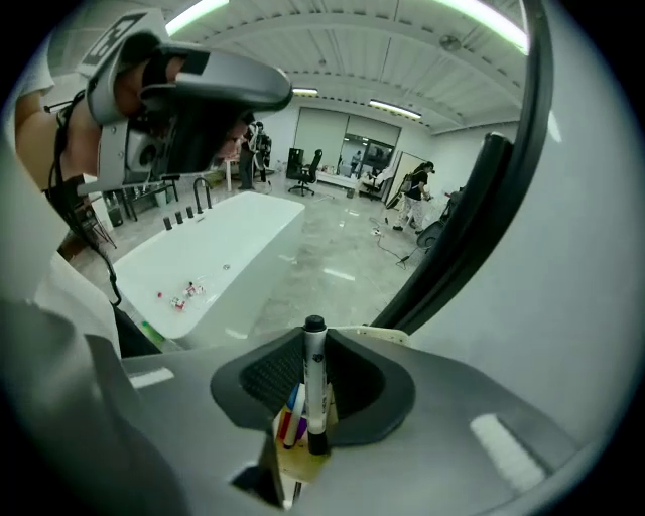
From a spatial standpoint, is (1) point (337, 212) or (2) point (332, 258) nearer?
(2) point (332, 258)

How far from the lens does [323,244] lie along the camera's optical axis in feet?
7.182

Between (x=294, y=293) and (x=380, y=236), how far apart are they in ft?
6.693

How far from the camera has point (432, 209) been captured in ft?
9.883

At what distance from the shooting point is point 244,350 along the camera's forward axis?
6.6cm

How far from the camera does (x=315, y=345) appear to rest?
0.099 meters

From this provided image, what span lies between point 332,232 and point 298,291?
4.423ft

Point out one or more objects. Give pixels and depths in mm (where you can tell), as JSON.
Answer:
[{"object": "coloured pens", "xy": [294, 418]}, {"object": "black marker", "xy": [314, 387], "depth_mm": 99}, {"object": "beige holder", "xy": [300, 462]}]

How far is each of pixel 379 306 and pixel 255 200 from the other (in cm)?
170.5

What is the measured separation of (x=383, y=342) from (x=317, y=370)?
0.056 metres

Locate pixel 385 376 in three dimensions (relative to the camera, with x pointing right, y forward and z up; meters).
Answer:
(0.026, 0.049, -0.049)

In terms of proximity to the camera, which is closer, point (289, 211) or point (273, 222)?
point (273, 222)

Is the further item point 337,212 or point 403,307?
point 337,212

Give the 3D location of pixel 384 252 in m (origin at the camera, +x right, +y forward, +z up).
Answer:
(1.034, 2.344, 0.046)

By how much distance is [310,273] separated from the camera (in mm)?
1694

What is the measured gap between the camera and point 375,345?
0.254ft

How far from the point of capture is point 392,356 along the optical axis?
6.3 centimetres

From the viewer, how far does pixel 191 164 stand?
0.318ft
